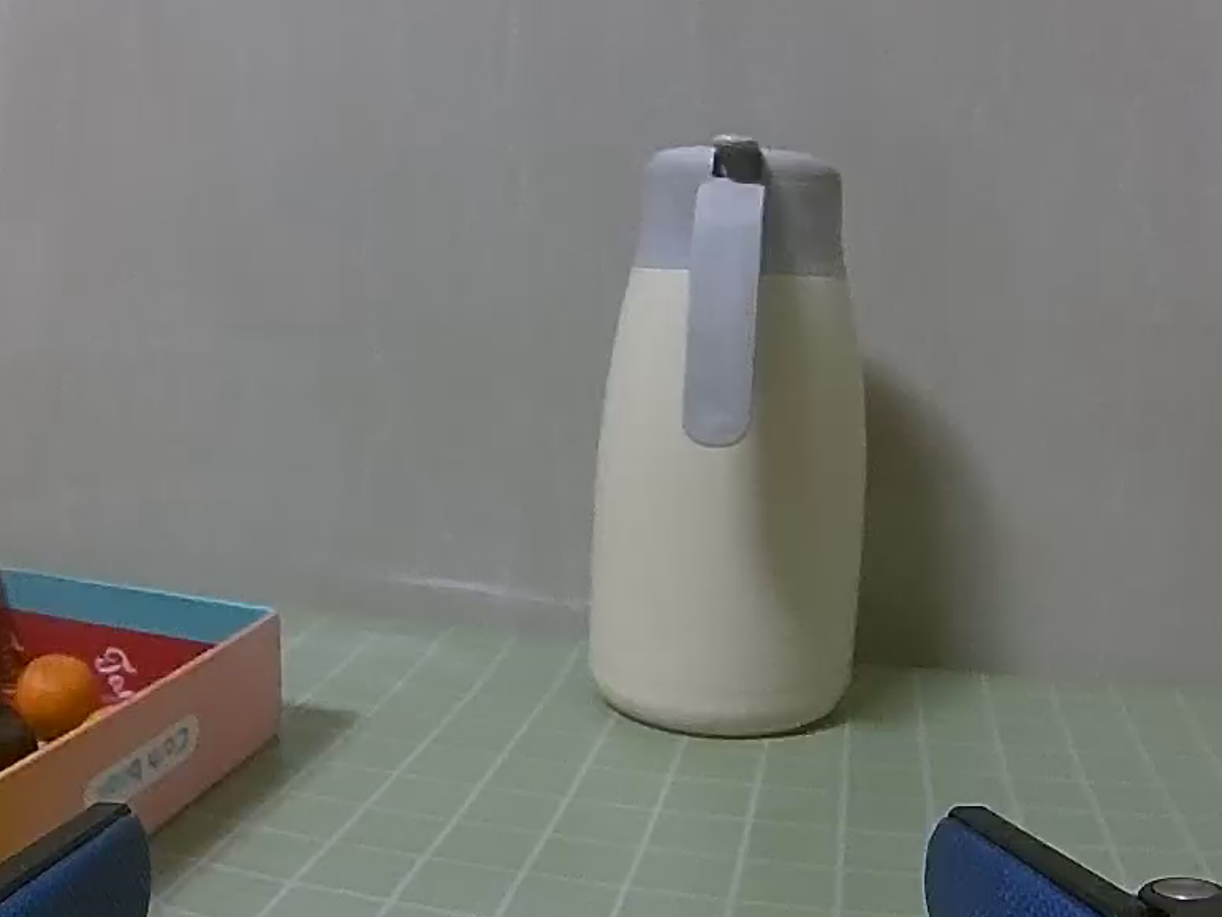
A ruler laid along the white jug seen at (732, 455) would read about 26.4 cm.
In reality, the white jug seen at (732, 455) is 12.1 cm wide.
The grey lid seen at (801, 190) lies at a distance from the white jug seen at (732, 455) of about 12.2 cm.
